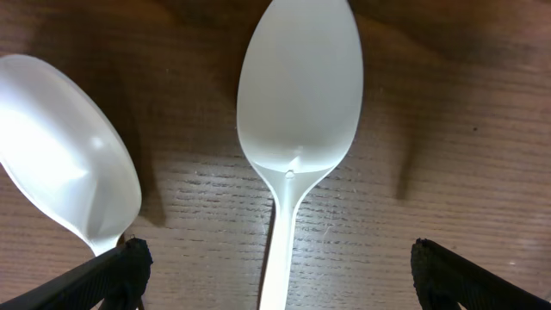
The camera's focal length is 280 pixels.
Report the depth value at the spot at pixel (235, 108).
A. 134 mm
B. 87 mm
B.
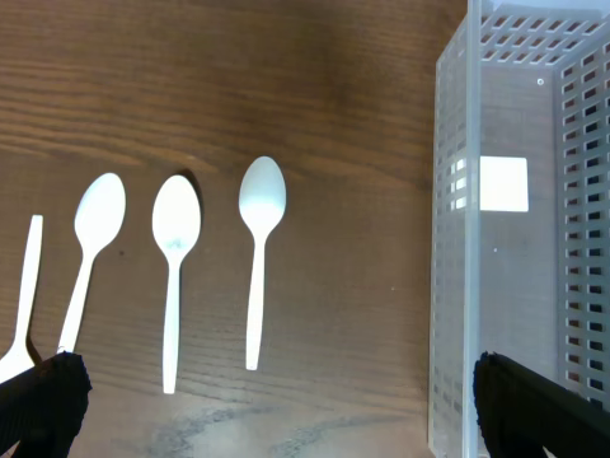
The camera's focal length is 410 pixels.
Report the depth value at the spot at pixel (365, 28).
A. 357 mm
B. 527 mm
A.
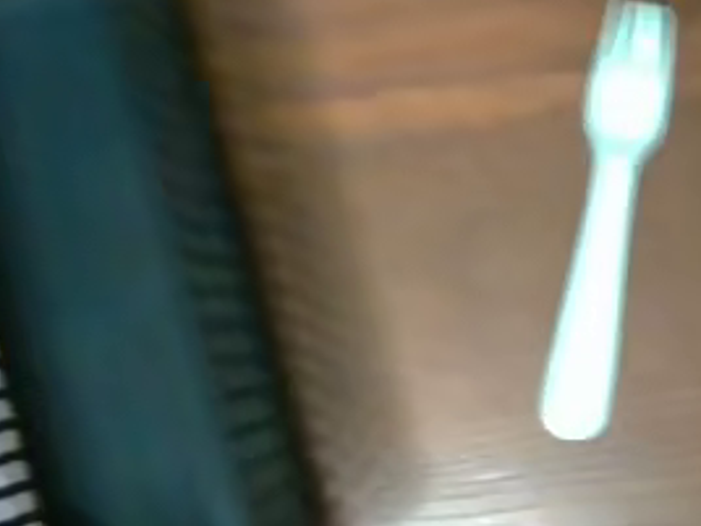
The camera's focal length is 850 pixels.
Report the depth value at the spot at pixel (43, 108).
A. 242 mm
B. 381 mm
B.
